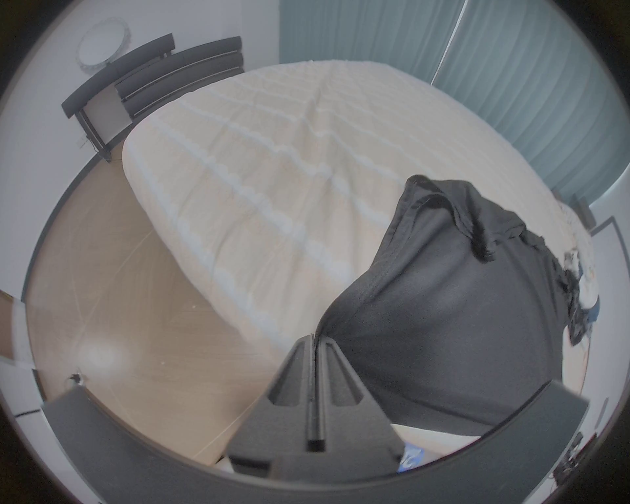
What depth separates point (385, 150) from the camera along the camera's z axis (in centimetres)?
22.0

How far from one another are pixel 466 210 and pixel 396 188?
0.096m

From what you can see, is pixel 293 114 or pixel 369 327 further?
pixel 293 114

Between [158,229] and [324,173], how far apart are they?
0.213m

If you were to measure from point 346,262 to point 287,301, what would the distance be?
0.059m

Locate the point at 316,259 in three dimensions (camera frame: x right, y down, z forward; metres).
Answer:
(0.002, 0.006, 0.146)

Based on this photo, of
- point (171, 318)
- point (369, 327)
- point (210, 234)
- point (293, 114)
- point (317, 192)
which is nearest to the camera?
point (369, 327)

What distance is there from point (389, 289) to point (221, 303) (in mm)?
147

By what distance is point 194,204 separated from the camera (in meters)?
0.159

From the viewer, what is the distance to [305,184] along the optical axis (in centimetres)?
17.5

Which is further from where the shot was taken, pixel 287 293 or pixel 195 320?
pixel 195 320

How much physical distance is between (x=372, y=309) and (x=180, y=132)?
0.380 metres

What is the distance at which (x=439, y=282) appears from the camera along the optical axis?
0.140m

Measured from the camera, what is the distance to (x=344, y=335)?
126mm

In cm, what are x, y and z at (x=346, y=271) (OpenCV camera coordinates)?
(2.7, 1.7, 14.4)

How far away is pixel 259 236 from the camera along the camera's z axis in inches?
5.92

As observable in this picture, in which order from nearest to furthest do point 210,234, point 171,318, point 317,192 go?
point 210,234
point 317,192
point 171,318

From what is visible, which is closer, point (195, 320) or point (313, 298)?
point (313, 298)

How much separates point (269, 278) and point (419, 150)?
30.8 centimetres

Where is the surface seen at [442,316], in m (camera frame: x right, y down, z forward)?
(0.124, 0.062, 0.135)

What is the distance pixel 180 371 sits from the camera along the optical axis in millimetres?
401

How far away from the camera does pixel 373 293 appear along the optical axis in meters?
0.135

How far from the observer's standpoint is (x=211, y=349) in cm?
45.2
